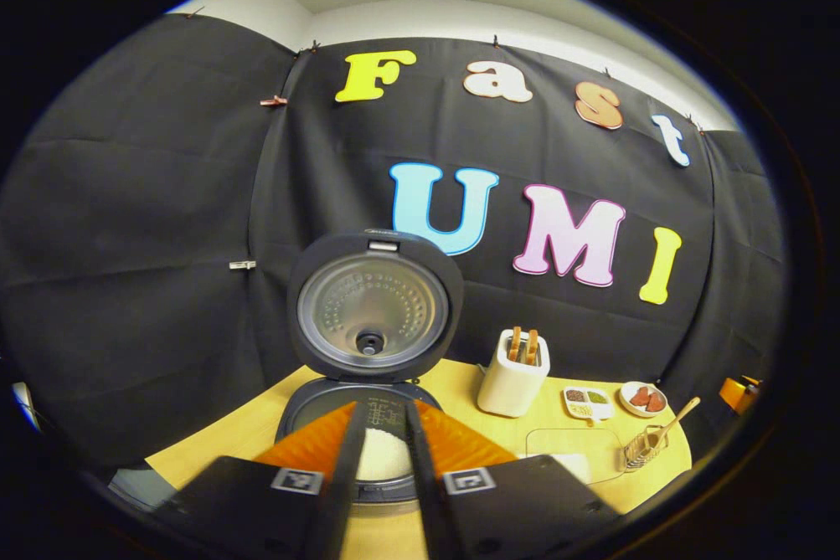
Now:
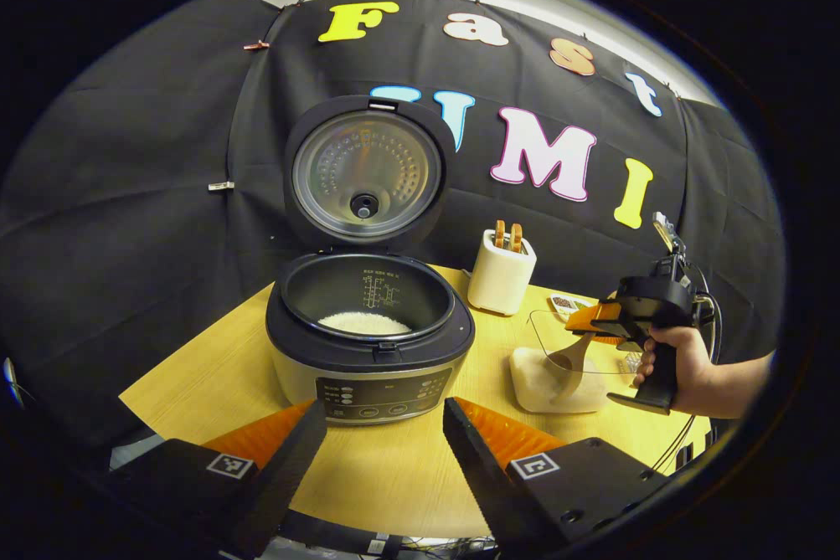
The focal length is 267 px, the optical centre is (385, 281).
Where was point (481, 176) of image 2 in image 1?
[503, 268]
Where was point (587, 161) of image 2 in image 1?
[615, 240]
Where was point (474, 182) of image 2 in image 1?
[495, 276]
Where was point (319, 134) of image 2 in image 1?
[322, 274]
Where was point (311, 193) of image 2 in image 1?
[317, 330]
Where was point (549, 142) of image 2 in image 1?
[576, 223]
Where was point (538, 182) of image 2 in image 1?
[562, 271]
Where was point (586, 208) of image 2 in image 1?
[611, 291]
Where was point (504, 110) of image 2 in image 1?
[529, 189]
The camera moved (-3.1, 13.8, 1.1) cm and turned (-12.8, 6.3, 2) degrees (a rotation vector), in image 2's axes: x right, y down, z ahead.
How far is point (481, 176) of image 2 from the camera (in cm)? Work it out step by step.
Match in image 1: (503, 268)
Lens distortion: too large to triangulate
Depth: about 70.6 cm
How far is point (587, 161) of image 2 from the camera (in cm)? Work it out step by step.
Match in image 1: (615, 240)
Lens distortion: too large to triangulate
Depth: about 58.7 cm
